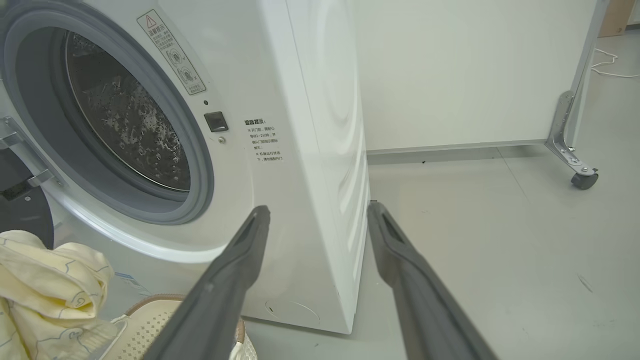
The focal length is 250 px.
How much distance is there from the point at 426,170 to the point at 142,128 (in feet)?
2.948

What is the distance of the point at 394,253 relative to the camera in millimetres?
84

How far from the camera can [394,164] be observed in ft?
3.393

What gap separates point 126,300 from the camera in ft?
2.395

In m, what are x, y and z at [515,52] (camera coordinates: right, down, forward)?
(0.577, -0.431, 0.697)

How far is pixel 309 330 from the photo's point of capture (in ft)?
1.829

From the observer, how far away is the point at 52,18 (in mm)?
250

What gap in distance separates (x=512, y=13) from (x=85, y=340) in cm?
111.6

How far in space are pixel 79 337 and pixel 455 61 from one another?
3.347 feet

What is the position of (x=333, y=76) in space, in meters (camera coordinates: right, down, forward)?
(0.022, -0.188, 0.375)

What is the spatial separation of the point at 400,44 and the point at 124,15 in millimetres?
735

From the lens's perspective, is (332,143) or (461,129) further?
(461,129)

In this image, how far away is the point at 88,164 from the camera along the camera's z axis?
1.443 feet

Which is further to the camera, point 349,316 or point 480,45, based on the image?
point 480,45

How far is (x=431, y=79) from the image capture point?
78.4cm

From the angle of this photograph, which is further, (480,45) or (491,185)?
(491,185)

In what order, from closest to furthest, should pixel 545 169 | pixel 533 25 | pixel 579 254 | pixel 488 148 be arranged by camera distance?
pixel 579 254 → pixel 533 25 → pixel 545 169 → pixel 488 148

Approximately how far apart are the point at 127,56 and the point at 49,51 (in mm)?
220

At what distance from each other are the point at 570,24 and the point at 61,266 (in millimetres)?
1181

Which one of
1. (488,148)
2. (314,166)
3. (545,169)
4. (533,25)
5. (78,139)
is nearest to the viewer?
(314,166)

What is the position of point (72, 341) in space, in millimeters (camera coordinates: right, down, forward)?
(-276, 160, 259)

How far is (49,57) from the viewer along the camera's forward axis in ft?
1.127

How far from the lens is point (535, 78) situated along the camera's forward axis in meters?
0.726
